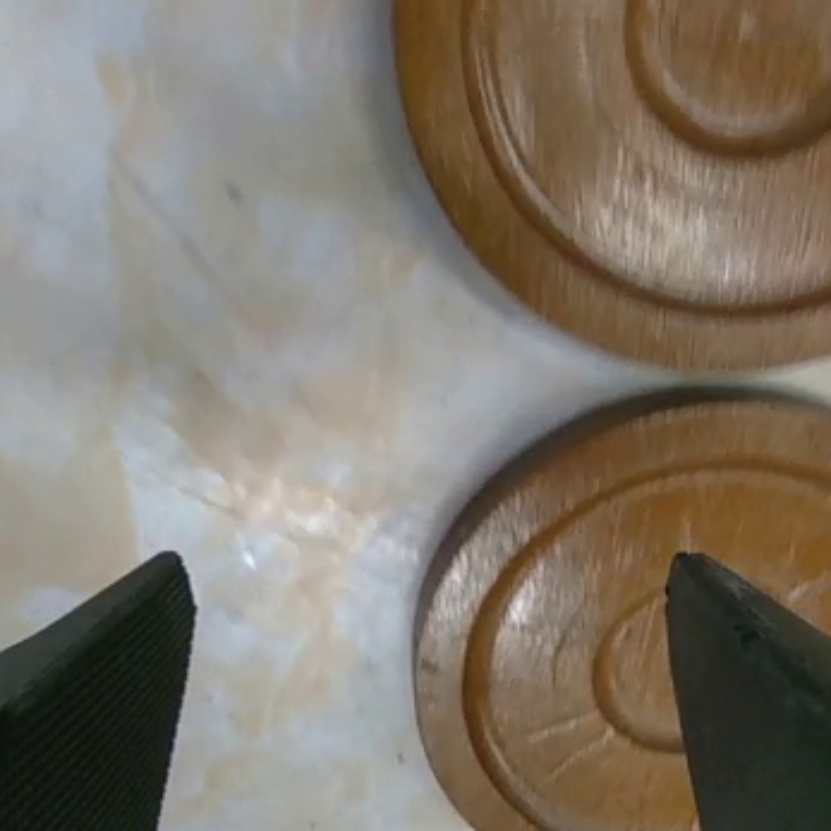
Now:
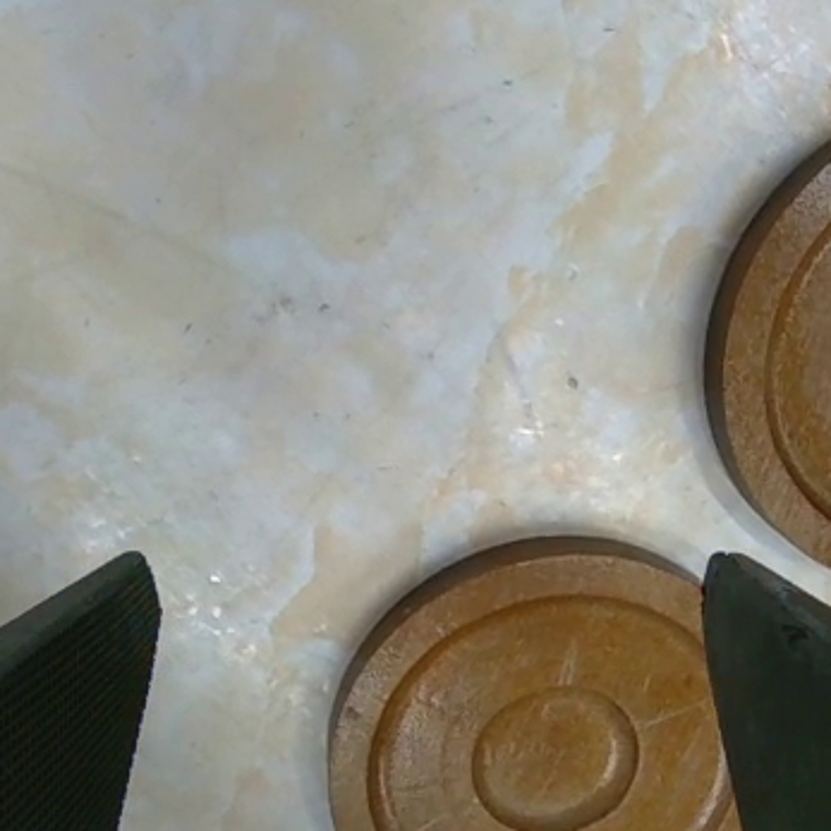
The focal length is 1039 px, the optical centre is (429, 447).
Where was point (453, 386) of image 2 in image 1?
[80, 239]
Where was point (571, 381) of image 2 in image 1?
[232, 193]
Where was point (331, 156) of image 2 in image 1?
out of view
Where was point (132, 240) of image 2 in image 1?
out of view
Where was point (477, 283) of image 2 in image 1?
[60, 92]
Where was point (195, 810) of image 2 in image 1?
out of view
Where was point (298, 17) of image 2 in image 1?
out of view
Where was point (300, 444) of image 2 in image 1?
out of view
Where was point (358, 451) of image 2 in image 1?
out of view
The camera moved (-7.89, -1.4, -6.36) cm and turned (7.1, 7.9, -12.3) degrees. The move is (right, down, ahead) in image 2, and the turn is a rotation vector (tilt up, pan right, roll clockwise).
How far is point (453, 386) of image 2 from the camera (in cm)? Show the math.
In image 1: (80, 239)
Lens distortion: small
With the camera's turn undone = (80, 239) rotated by (-7.1, -7.9, 12.3) degrees = (-36, 275)
Disparity in x = -36 − 453 = -489 px
Pixels from centre = -36 − 429 = -465 px
Depth = (focal length × move right − pixels from centre × move ahead) / disparity = (1039 × (-7.89) − (-465) × (-6.36)) / (-489) = (-8197.71 − 2957.4) / (-489) = -11155.11 / (-489) = 22.8 cm
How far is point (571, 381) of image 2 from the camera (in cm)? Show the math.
In image 1: (232, 193)
Lens distortion: small
With the camera's turn undone = (232, 193) rotated by (-7.1, -7.9, 12.3) degrees = (133, 268)
Disparity in x = 133 − 571 = -438 px
Pixels from centre = 133 − 429 = -296 px
Depth = (focal length × move right − pixels from centre × move ahead) / disparity = (1039 × (-7.89) − (-296) × (-6.36)) / (-438) = (-8197.71 − 1882.56) / (-438) = -10080.27 / (-438) = 23.0 cm
